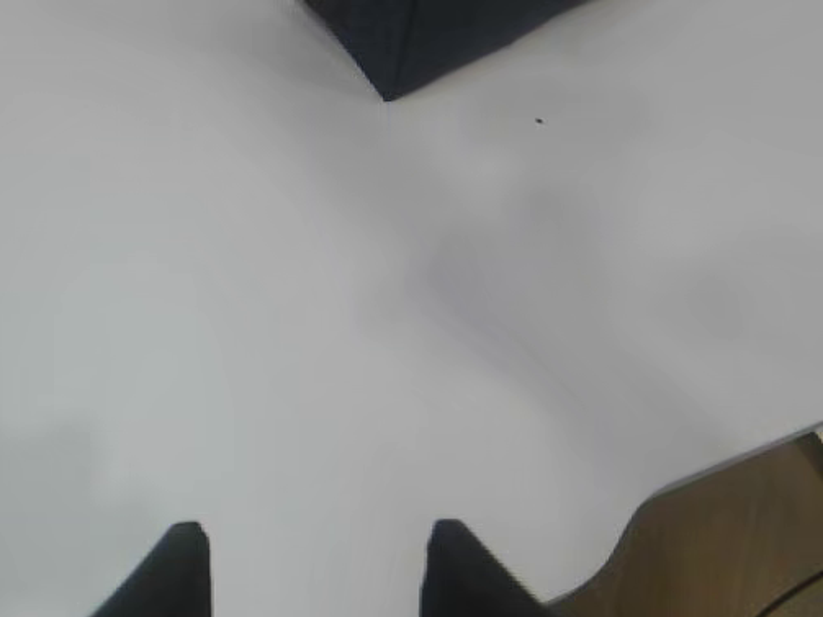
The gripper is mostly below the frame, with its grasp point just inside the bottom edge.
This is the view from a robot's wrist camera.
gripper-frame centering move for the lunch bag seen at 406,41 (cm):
right by 5.5; up by 8.3
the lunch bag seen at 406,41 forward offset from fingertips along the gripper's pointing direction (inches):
15.4
